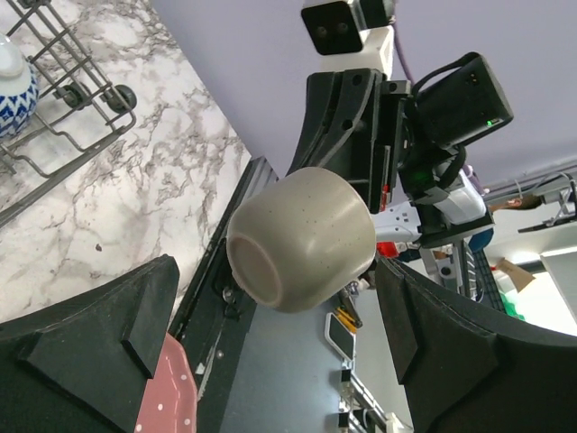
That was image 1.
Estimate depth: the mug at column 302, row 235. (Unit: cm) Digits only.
14.8
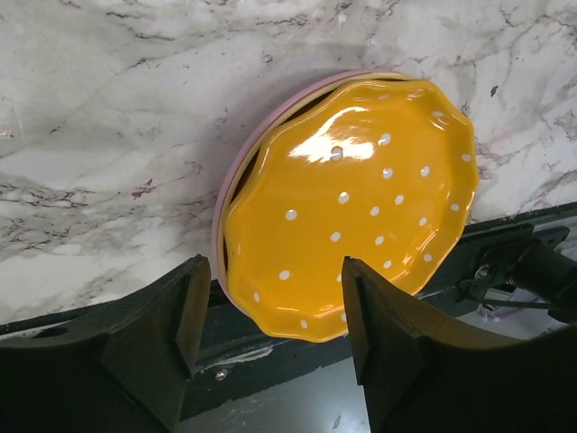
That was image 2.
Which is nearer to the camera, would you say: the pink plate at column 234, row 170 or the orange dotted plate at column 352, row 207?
pink plate
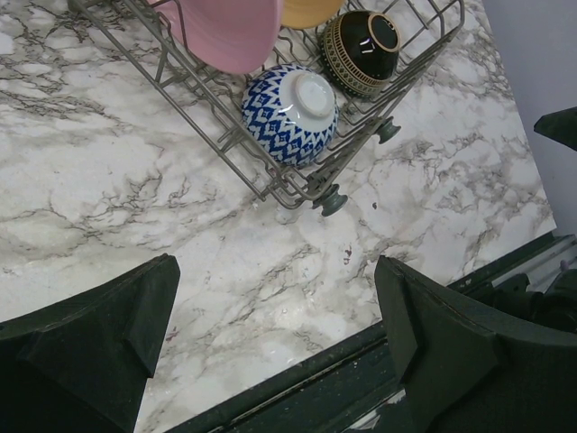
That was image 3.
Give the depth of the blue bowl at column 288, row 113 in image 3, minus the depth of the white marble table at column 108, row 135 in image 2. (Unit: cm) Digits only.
17.6
